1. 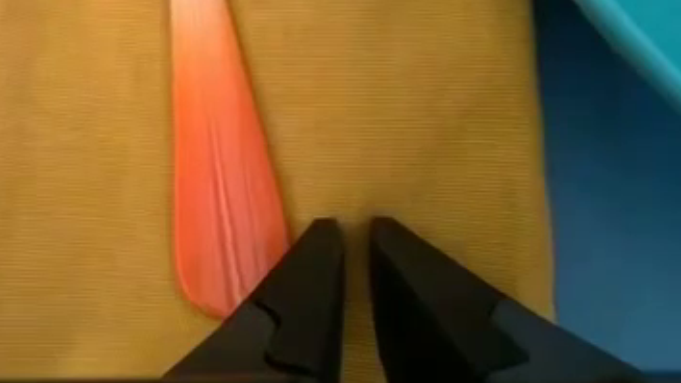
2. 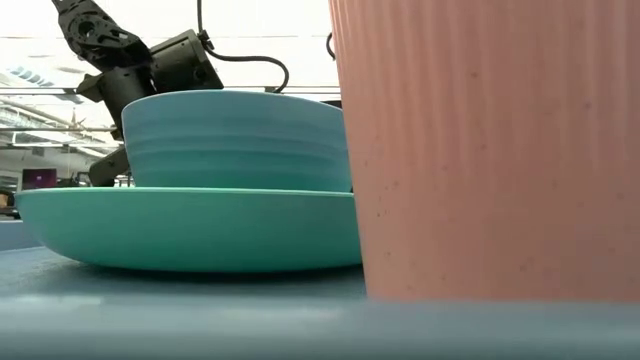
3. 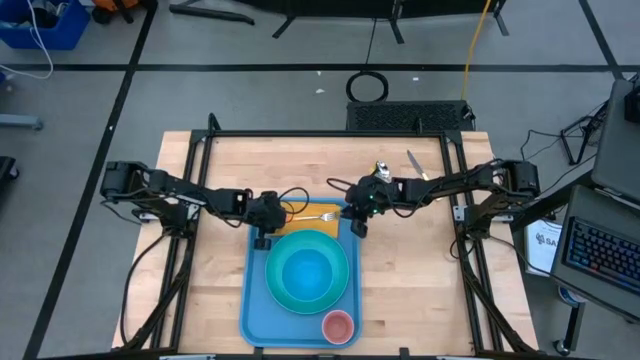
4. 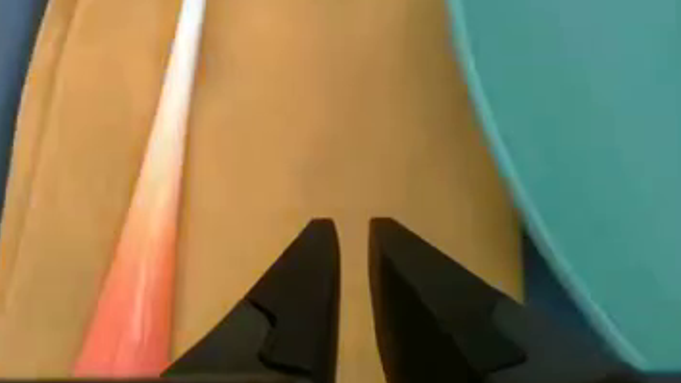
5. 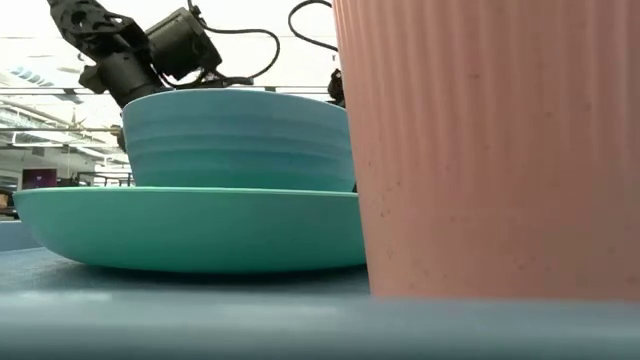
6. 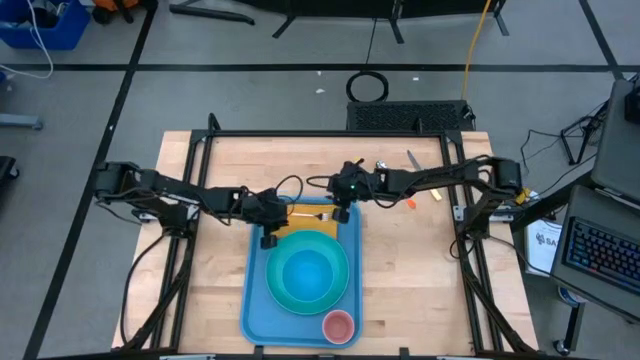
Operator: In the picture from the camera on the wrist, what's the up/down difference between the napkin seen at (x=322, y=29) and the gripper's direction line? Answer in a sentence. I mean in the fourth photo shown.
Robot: Shift 1.0 inches up to line up.
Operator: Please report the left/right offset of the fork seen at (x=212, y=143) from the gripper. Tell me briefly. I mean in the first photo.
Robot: 0.9 inches left, more or less.
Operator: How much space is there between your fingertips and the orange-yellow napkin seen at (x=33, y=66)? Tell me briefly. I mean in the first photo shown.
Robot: 2.4 inches from the fingertips.
